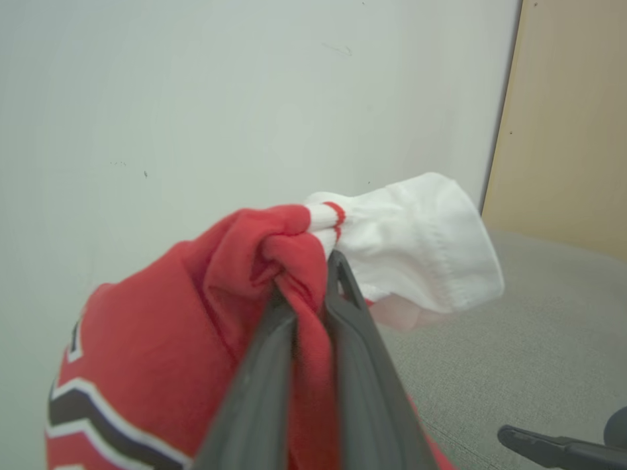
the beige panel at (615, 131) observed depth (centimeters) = 110.1
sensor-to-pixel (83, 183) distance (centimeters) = 43.1
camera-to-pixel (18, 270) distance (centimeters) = 39.7
